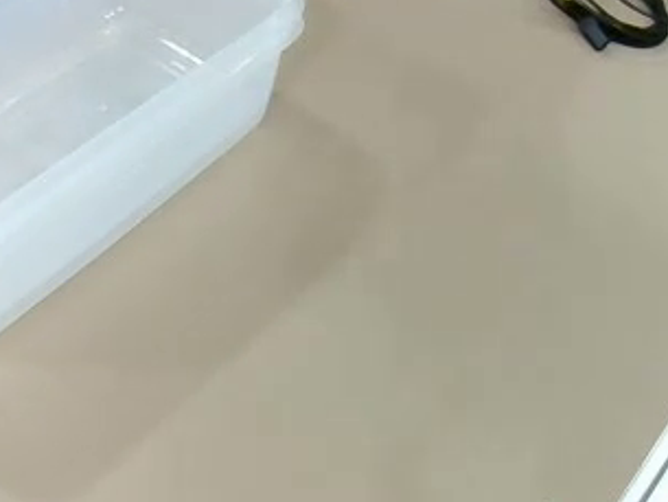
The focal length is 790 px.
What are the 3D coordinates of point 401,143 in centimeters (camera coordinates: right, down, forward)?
(5.1, -8.0, 58.9)

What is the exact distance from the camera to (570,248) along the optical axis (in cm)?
55.3

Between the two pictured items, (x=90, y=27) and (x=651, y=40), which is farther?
(x=651, y=40)

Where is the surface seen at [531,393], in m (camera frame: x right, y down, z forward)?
(0.124, 0.087, 0.480)

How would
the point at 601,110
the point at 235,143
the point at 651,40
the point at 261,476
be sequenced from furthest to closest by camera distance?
the point at 651,40, the point at 601,110, the point at 235,143, the point at 261,476

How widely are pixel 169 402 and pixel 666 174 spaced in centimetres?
43.5

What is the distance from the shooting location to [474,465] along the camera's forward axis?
1.466ft

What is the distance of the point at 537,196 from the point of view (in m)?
0.58

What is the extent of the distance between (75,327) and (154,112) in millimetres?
141

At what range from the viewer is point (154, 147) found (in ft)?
1.47

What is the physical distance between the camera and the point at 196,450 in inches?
16.89

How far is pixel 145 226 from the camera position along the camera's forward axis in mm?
513

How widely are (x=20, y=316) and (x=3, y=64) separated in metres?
0.21

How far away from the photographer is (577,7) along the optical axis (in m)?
0.70

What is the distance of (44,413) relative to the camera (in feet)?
1.41

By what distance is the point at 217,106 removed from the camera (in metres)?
0.49

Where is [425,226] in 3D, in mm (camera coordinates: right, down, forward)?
(63, -17, 545)

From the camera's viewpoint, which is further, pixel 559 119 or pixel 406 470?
pixel 559 119

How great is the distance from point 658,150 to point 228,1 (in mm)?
367

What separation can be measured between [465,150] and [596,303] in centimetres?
15.2

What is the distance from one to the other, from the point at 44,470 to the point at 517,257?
0.34 m

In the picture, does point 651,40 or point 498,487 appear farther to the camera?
point 651,40

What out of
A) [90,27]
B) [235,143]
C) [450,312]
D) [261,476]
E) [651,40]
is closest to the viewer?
[261,476]
